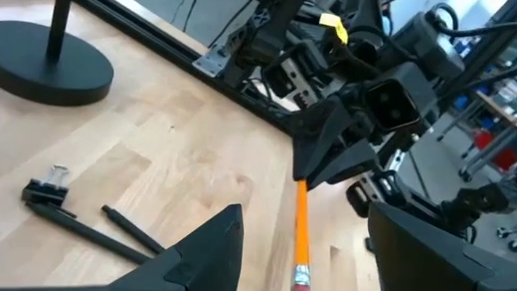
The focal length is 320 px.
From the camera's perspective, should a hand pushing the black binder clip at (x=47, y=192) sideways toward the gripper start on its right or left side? Left.
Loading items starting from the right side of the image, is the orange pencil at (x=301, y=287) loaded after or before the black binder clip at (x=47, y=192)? Before.
